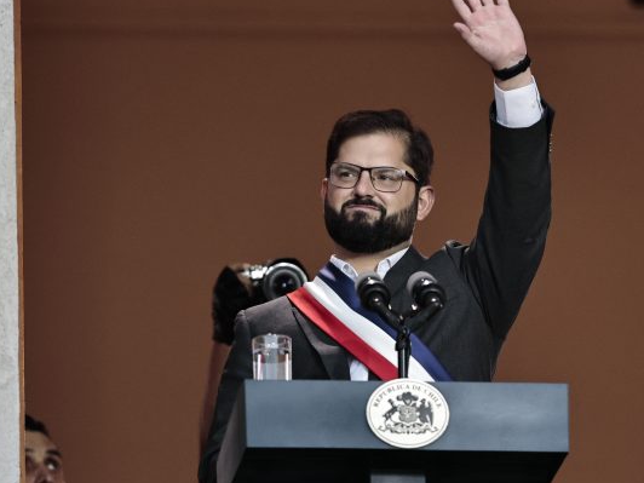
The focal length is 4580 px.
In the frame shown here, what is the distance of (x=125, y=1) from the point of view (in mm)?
19876

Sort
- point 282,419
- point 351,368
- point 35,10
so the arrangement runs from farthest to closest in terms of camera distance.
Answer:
point 35,10 > point 351,368 > point 282,419

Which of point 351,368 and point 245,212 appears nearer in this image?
point 351,368

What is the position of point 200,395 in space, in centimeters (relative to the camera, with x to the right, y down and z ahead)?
(-53, 66, 1979)

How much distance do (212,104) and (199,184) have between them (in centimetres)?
35

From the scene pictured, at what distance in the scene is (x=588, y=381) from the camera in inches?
794

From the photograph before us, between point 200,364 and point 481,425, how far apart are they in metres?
11.9

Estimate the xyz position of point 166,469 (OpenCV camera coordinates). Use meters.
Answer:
(-0.67, 0.98, 19.79)

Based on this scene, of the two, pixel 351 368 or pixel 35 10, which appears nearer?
pixel 351 368

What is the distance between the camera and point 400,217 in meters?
10.2

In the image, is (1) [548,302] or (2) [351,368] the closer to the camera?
(2) [351,368]

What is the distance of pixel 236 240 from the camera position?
65.5 feet

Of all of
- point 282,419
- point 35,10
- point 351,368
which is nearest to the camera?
point 282,419

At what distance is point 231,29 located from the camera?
20.0m

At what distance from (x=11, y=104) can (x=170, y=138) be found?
8.21m

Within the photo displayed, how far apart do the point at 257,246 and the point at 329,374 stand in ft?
33.1

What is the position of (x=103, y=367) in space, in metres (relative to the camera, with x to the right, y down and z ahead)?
(-0.95, 0.55, 19.86)

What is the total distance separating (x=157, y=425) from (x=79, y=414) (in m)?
0.35

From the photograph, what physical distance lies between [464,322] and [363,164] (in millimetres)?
497

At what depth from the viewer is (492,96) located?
20191 mm

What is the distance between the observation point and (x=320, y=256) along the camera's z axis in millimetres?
19922

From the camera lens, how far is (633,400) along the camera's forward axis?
2011 cm

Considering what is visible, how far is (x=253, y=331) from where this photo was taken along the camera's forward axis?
10.3m
